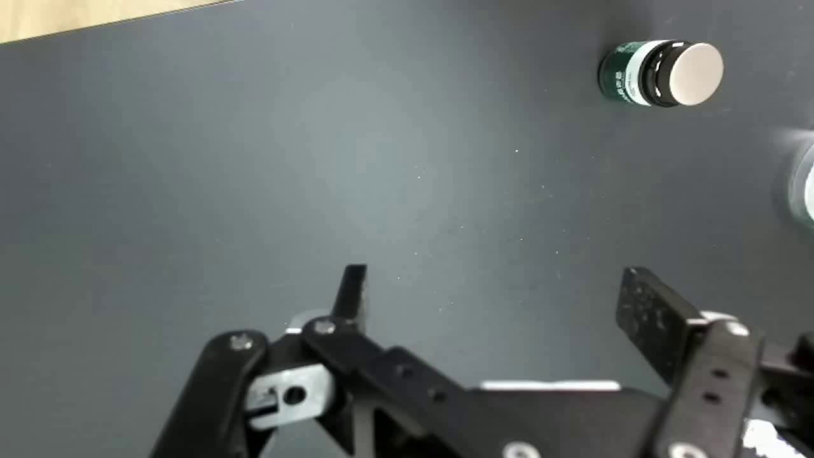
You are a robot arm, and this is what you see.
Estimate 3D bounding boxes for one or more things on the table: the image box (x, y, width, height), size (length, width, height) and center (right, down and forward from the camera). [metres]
1. dark green bottle: [599, 40, 125, 67], [0.065, 0.059, 0.120], [0.255, -0.162, 0.494] m

